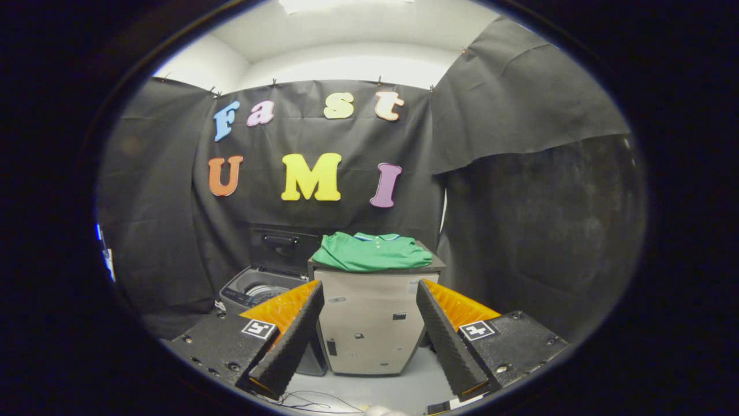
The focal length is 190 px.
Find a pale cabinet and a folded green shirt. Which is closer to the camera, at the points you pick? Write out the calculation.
Pale cabinet: at (369, 323), depth ≈ 48.8 cm
Folded green shirt: at (372, 252), depth ≈ 53.8 cm
Depths: 48.8 < 53.8
Answer: pale cabinet
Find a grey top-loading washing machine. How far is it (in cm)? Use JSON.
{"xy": [254, 289], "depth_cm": 62.4}
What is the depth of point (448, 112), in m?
0.775
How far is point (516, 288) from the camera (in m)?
0.452
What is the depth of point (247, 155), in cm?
95.0
